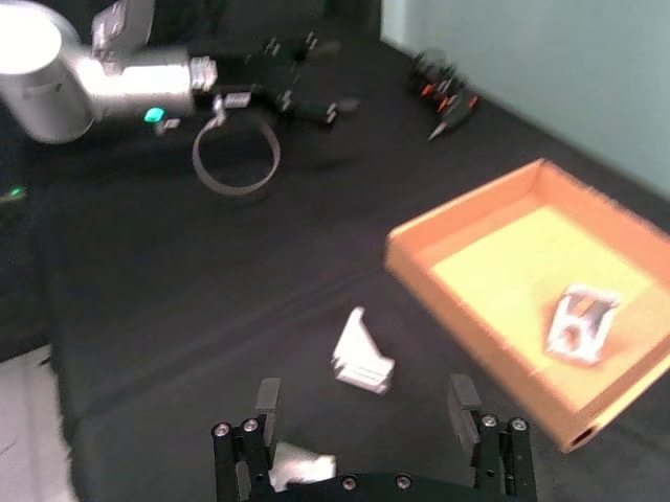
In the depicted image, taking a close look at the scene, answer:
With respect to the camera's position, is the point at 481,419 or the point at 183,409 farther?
the point at 183,409

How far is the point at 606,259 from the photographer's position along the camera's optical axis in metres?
0.387

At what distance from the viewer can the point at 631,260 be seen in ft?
1.256

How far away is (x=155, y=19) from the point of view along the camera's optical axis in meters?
0.760

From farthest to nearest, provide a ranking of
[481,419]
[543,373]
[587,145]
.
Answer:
[587,145] > [543,373] > [481,419]

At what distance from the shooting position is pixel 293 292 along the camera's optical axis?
1.171 ft

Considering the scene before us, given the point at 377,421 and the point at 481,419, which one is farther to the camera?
the point at 377,421

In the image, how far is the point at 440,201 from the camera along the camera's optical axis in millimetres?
443

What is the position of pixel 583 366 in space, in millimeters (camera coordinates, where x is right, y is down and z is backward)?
(190, 88, -312)

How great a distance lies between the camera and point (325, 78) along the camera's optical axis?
0.635m

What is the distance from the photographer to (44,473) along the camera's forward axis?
0.911 meters

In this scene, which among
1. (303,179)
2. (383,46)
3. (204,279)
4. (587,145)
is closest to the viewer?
(204,279)

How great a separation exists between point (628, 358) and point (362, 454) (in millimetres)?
222

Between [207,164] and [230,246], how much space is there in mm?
137

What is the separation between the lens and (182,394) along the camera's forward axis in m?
0.294

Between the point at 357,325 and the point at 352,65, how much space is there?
51.8 cm

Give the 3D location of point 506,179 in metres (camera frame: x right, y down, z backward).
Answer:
(0.170, -0.072, -0.407)

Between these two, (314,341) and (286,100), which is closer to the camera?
(314,341)

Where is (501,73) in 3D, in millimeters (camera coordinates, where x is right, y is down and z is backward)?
(365, -388, -889)

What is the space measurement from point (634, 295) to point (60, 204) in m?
0.562

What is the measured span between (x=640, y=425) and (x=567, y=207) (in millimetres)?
214

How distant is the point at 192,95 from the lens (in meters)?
0.357

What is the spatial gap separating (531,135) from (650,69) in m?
0.311
